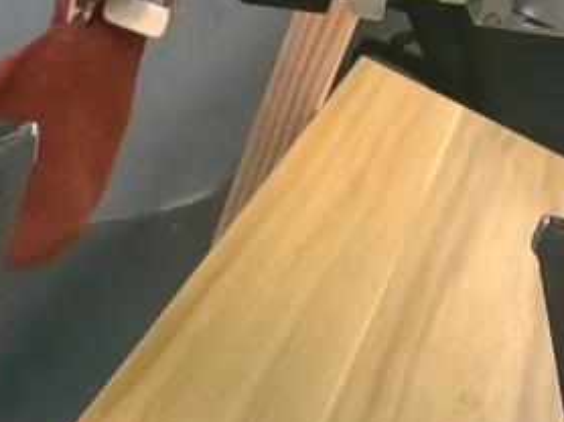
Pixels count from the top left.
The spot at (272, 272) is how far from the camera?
19.8 inches
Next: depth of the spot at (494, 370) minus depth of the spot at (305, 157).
-6.4 inches
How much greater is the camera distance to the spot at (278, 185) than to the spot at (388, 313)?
3.9 inches
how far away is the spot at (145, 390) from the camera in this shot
16.4 inches
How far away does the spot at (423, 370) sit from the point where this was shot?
17.8 inches
